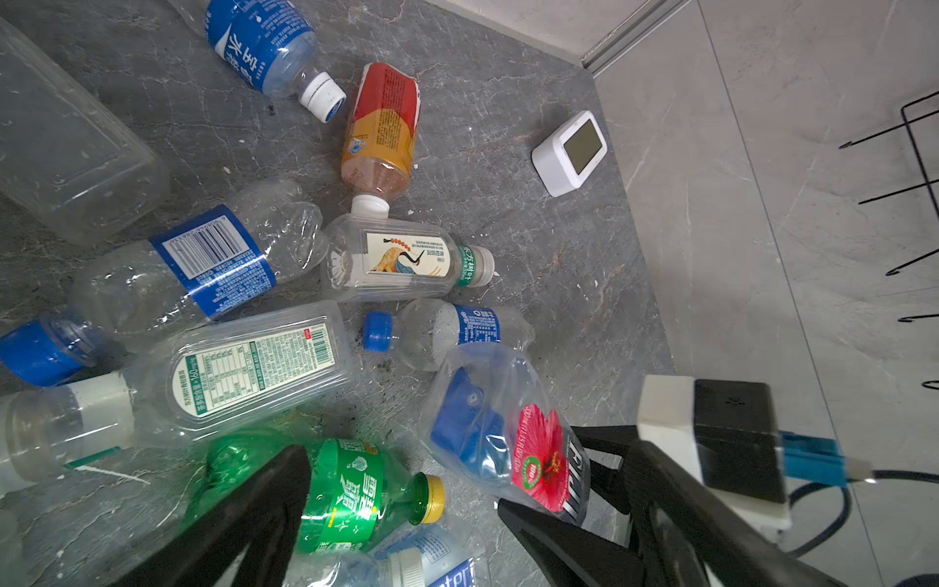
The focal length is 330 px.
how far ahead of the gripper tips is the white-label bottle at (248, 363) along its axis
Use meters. Approx. 0.085 meters
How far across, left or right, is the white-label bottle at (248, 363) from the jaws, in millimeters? Left 122 millimeters
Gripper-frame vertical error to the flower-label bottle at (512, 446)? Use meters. Down 0.044 meters
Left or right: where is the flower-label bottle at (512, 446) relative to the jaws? Right
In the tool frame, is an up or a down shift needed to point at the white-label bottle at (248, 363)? Down
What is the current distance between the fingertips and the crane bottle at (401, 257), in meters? Approx. 0.176 meters
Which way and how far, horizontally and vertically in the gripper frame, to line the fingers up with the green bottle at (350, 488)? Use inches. Left 2.8 inches, then down 4.4 inches
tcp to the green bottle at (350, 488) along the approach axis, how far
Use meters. Approx. 0.066 meters
